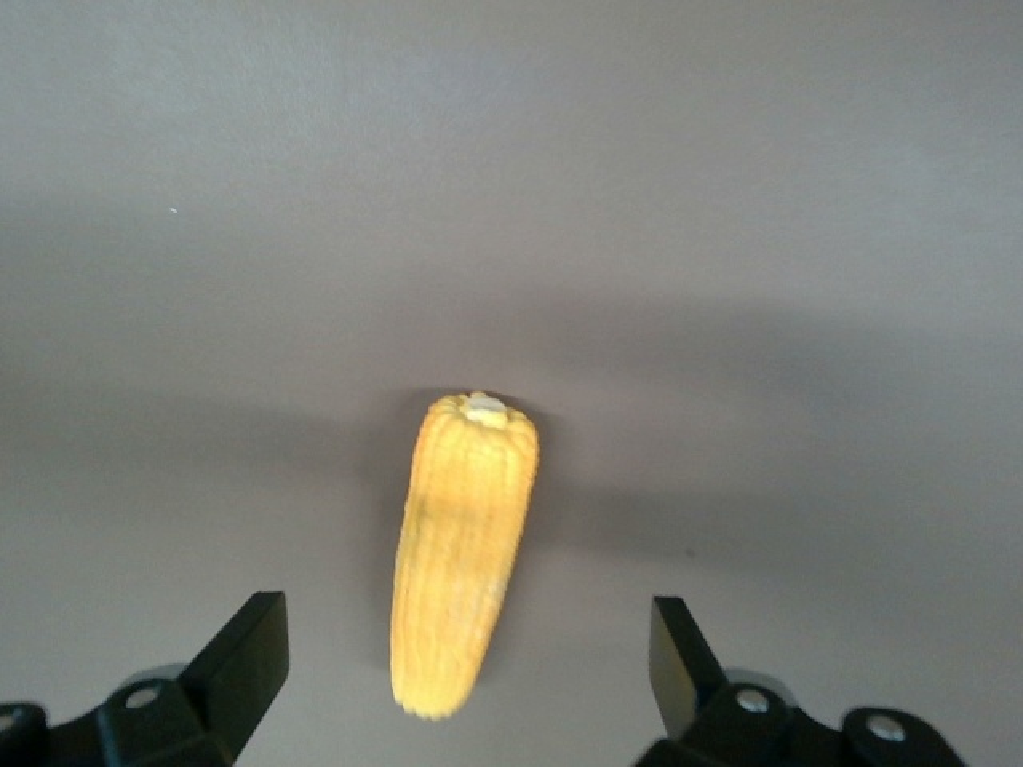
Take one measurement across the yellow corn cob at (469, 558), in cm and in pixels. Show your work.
Physical size: about 5.0 cm
Endpoints: (398, 542), (513, 569)
Size in pixels = sqrt((513 - 398)^2 + (569 - 542)^2) = 118 px
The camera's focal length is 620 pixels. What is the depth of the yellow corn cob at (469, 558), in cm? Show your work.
Distance from the camera = focal length * physical size / size in pixels = 620 * 5.0 / 118 = 26.3 cm
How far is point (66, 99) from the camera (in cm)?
24.8
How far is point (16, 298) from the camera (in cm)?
27.1
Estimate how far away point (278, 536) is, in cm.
30.1
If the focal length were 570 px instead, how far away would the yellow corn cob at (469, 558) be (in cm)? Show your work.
Distance from the camera = focal length * physical size / size in pixels = 570 * 5.0 / 118 = 24.2 cm
